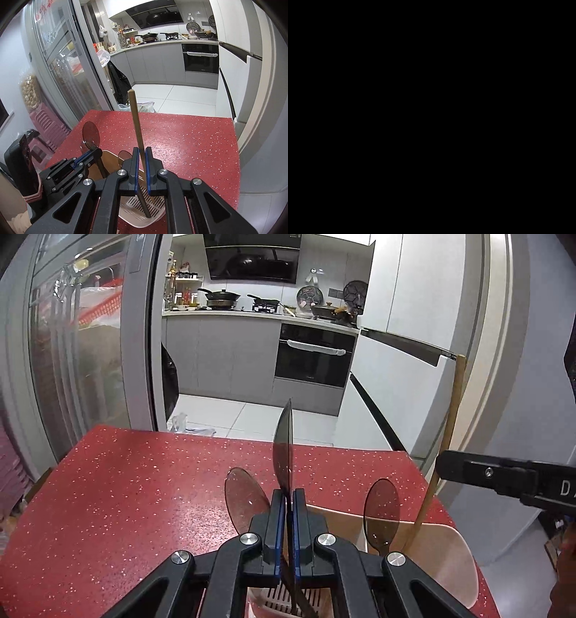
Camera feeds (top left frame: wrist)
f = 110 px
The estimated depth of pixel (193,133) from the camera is 1.1 feet.
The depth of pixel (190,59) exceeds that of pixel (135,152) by 4.0 feet.
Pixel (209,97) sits 4.4 feet from the camera.
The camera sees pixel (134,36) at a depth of 5.8 feet.
